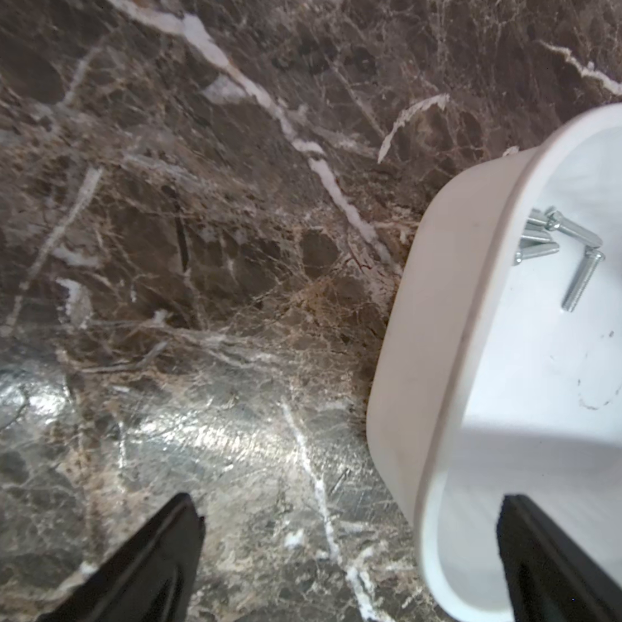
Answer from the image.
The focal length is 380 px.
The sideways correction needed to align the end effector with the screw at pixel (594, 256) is 13.3cm right.
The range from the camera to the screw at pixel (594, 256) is 20.6cm.
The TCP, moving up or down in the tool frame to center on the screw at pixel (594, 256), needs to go 1.6cm up.
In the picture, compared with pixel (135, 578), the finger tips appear higher.
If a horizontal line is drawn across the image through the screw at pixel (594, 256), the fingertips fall below it.
